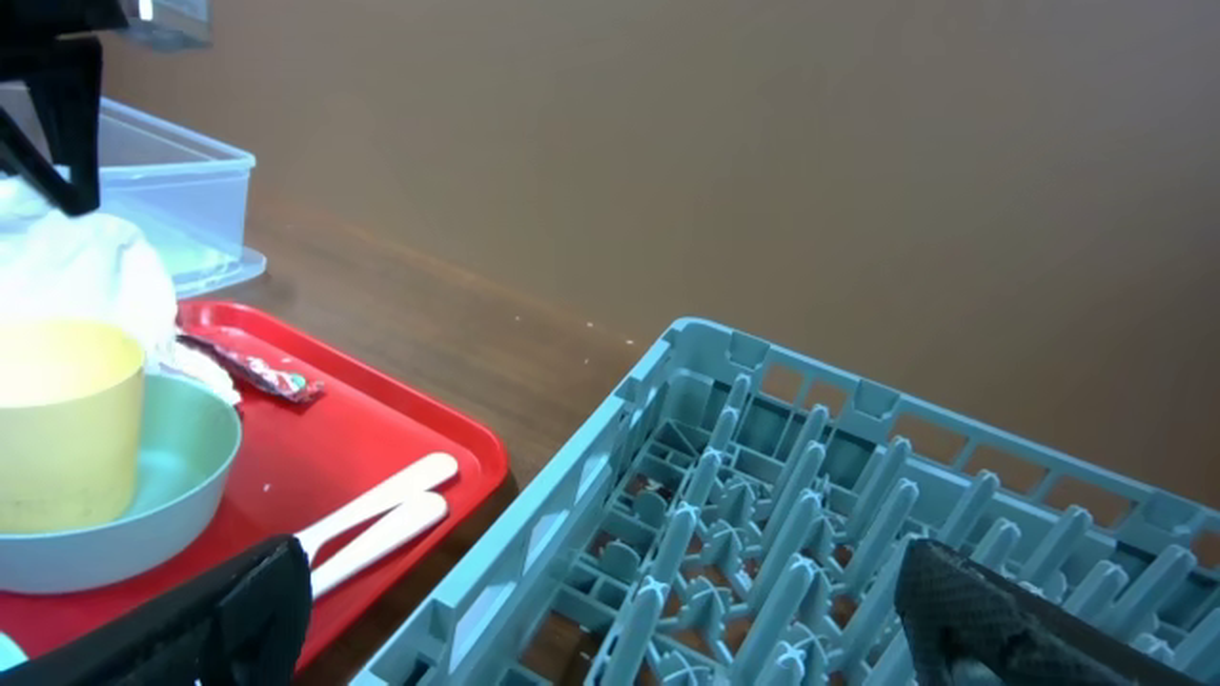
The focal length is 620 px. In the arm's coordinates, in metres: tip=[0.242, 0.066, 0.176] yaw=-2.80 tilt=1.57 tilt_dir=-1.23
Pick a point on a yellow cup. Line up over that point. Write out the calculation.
Yellow cup: pixel (69, 359)
Where the gripper would land: below the image
Gap right in the image ≈ -0.225 m
Gap up in the image ≈ 0.177 m
Image right, in the arm's axes = (cos(yaw), sin(yaw)) = (cos(-2.80), sin(-2.80)) = (-0.942, -0.335)
Image up, in the arm's axes = (-sin(yaw), cos(yaw)) = (0.335, -0.942)
Move = gap right × image right + gap up × image up = -0.225 × (-0.942, -0.335) + 0.177 × (0.335, -0.942) = (0.271, -0.091) m
New position = tip + move = (0.242, 0.066) + (0.271, -0.091) = (0.513, -0.025) m
Distance to move = √(0.271² + (-0.091)²) = 0.286 m
Lined up before the move (within 0.02 m)? 0.286 ≥ 0.02, so no
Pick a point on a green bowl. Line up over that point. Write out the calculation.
Green bowl: pixel (82, 559)
Where the gripper would land: below the image
Gap right in the image ≈ -0.175 m
Gap up in the image ≈ 0.113 m
Image right, in the arm's axes = (cos(yaw), sin(yaw)) = (cos(-2.80), sin(-2.80)) = (-0.942, -0.335)
Image up, in the arm's axes = (-sin(yaw), cos(yaw)) = (0.335, -0.942)
Move = gap right × image right + gap up × image up = -0.175 × (-0.942, -0.335) + 0.113 × (0.335, -0.942) = (0.203, -0.048) m
New position = tip + move = (0.242, 0.066) + (0.203, -0.048) = (0.445, 0.018) m
Distance to move = √(0.203² + (-0.048)²) = 0.209 m
Lined up before the move (within 0.02 m)? 0.209 ≥ 0.02, so no
